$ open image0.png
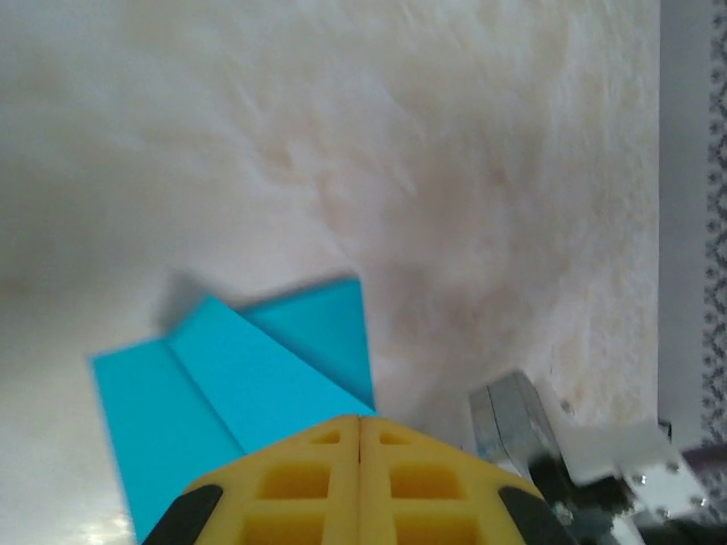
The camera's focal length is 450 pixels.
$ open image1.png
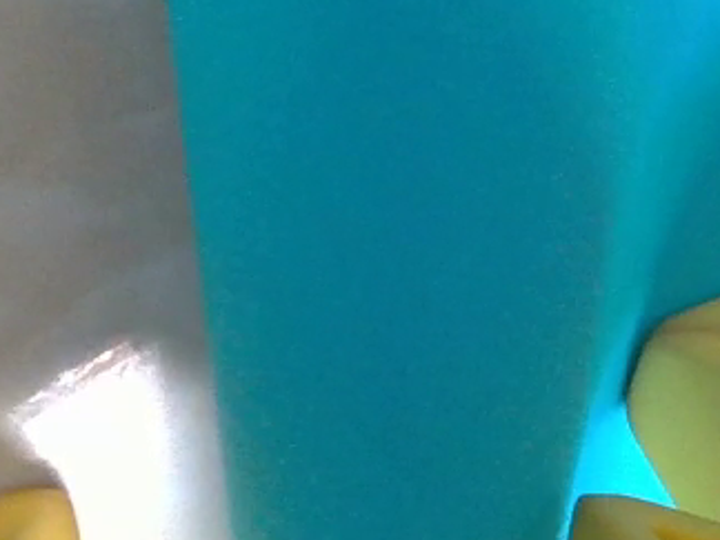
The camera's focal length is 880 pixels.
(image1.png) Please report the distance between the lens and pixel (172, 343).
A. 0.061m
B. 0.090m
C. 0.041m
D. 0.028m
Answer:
B
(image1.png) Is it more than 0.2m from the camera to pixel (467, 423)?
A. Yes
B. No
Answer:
B
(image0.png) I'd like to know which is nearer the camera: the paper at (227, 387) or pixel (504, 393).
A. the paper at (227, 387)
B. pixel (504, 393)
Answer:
A
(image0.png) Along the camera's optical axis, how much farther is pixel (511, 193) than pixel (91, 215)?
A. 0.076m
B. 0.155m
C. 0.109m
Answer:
B
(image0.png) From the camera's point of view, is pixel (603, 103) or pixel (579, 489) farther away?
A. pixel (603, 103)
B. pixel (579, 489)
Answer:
A
